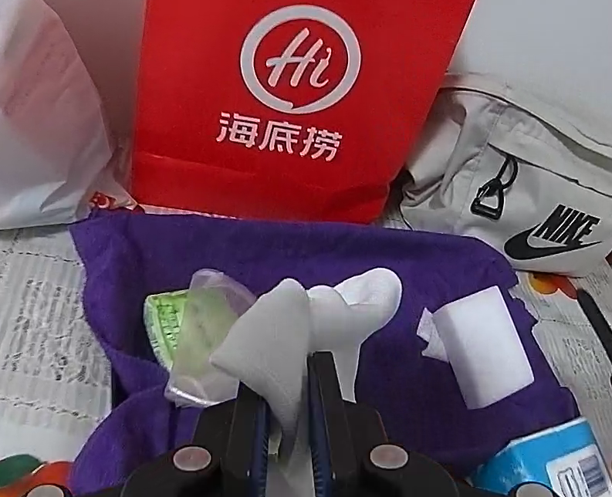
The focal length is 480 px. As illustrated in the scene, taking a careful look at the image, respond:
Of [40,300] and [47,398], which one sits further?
[40,300]

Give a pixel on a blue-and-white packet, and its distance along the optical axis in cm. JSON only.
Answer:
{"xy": [562, 470], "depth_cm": 25.1}

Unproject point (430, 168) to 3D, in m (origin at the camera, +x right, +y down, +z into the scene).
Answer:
(0.117, -0.074, 0.430)

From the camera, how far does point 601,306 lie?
510mm

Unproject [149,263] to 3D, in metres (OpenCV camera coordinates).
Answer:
(-0.111, 0.011, 0.325)

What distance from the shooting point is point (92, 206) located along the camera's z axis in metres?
0.354

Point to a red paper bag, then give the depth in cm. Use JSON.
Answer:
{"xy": [295, 49], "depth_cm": 30.8}

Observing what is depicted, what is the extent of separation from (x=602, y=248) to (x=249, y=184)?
0.418m

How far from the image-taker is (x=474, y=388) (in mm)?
309

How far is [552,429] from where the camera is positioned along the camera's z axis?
27.5 cm

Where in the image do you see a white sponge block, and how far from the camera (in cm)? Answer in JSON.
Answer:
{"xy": [483, 346], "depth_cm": 31.9}

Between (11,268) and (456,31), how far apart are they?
1.220 feet

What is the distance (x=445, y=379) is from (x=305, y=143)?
0.212 m

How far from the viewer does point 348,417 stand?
3.60 inches

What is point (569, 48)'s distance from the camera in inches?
18.56

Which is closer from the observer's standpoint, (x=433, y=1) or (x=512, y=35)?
(x=433, y=1)

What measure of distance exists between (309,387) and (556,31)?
0.532 m

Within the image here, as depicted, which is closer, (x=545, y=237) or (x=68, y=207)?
(x=68, y=207)

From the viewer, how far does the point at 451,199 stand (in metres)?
0.438

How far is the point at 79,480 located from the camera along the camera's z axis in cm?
19.6
